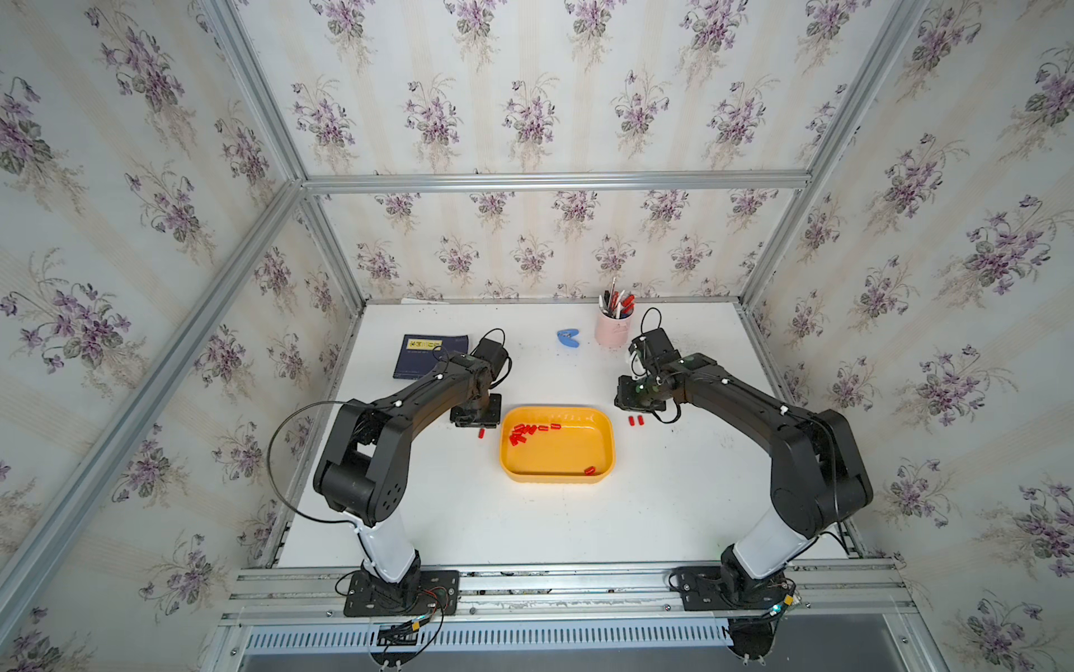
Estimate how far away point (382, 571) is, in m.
0.606
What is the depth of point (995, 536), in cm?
62.9
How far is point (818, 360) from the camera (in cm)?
99.6
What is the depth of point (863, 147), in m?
0.856
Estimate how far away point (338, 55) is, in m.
0.784
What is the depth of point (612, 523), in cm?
83.5
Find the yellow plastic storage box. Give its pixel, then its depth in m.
(539, 446), 0.932 m
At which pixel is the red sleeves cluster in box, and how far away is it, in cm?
(517, 437), 94.5 cm
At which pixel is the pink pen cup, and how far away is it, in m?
(609, 332), 1.068 m
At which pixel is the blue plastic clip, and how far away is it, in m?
(566, 336), 1.124 m
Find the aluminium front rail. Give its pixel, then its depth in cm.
(827, 591), 75.8 cm
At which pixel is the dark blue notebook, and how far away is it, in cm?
(420, 355), 107.8 cm
